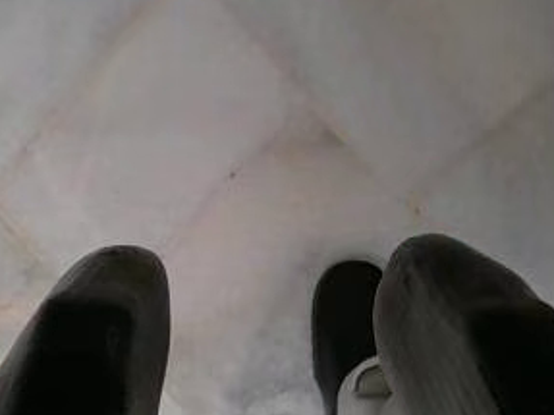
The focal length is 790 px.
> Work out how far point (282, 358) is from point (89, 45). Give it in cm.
31.2
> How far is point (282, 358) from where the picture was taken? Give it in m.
0.656
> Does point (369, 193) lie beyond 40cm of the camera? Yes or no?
Yes.
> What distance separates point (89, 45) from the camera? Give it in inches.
26.5
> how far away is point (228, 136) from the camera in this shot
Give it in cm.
66.7
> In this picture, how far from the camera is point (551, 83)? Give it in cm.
67.9
